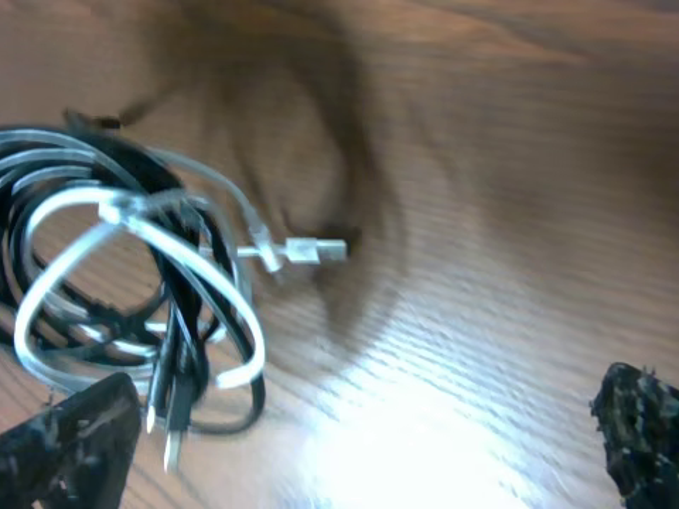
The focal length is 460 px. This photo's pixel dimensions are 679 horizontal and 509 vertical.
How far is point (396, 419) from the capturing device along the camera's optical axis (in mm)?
195

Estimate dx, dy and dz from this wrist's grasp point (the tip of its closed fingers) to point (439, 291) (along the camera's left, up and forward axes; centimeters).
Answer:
(-3.7, 1.9, 9.1)

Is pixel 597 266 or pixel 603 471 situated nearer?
pixel 603 471

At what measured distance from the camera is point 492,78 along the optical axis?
175 mm

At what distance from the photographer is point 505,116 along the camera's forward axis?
0.569 ft

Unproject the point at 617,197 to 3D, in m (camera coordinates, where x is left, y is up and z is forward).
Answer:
(-0.098, 0.020, 0.156)

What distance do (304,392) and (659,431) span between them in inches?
6.55

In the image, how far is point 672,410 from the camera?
0.220 ft

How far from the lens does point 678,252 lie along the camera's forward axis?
0.148 metres

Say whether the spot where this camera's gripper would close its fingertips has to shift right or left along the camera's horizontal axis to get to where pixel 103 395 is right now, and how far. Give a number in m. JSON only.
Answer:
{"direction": "left", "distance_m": 0.048}

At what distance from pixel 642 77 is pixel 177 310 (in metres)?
0.173

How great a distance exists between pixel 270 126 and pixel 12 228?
118 millimetres

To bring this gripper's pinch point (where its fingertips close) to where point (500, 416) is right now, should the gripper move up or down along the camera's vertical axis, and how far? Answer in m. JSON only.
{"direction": "down", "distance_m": 0.028}

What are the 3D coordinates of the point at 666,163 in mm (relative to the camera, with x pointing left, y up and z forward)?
(-111, 31, 149)

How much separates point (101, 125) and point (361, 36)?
6.88 inches

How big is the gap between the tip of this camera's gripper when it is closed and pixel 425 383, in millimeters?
101

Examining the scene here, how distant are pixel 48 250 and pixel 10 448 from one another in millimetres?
279

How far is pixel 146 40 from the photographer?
0.264 meters

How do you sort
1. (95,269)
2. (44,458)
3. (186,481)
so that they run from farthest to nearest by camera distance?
(95,269) > (186,481) > (44,458)

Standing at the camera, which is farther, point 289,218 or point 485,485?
point 289,218

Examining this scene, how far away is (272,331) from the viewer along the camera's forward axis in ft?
0.737

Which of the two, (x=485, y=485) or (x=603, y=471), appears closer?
(x=603, y=471)

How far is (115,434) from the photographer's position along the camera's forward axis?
0.290ft

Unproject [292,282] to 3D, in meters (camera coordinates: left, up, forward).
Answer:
(0.022, -0.013, 0.219)

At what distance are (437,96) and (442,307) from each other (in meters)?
0.086

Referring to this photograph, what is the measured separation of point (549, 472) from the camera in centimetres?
16.7

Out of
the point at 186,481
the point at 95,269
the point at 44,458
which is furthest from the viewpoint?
the point at 95,269
